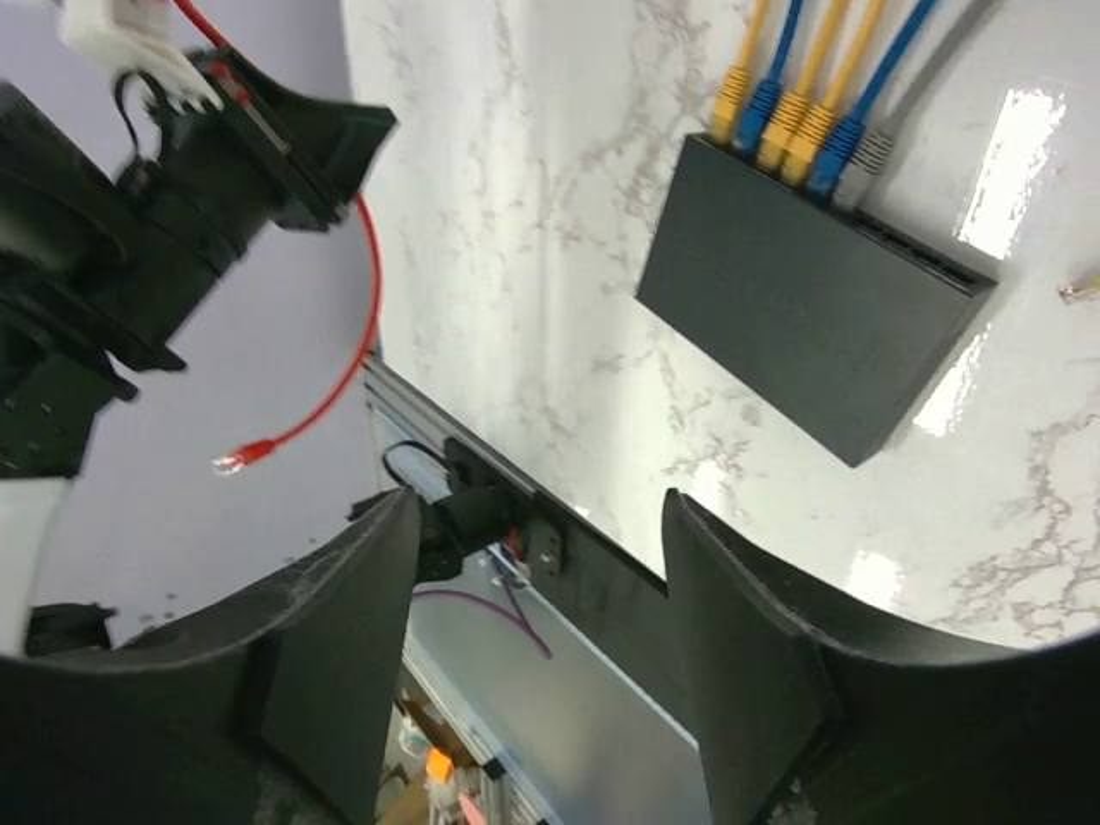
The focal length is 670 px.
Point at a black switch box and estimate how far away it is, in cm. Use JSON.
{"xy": [831, 313], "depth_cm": 30.7}
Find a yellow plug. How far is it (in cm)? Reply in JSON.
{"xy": [815, 128], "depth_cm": 29.6}
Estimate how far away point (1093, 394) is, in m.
0.257
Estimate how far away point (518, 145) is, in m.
0.485
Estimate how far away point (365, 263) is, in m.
0.809
